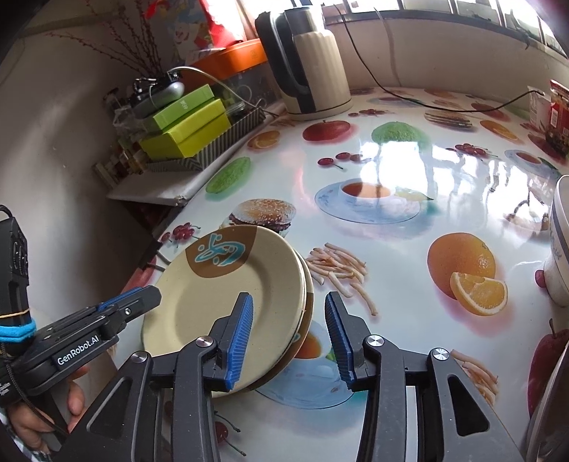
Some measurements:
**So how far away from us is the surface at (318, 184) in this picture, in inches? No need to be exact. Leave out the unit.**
10

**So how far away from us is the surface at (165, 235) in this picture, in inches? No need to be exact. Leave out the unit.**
12

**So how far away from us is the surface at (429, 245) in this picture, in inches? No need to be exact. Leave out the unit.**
6

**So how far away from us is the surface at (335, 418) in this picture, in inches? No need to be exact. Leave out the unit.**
4

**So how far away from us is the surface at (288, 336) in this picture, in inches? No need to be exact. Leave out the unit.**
5

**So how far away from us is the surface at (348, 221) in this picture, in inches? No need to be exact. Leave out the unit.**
8

